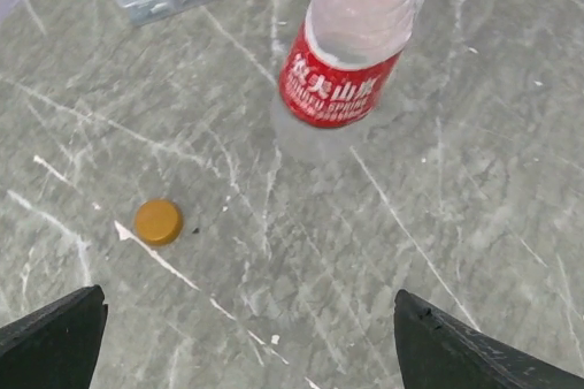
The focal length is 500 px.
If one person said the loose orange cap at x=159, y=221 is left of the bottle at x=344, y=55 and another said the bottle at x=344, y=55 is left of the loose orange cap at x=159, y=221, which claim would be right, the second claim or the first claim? the first claim
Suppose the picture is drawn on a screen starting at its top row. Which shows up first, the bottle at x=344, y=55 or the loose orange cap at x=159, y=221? the bottle
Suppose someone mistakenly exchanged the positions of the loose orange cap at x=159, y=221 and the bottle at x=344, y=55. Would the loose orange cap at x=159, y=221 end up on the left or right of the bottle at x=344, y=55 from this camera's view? right
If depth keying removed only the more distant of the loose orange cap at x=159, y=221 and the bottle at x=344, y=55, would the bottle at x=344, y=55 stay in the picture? yes
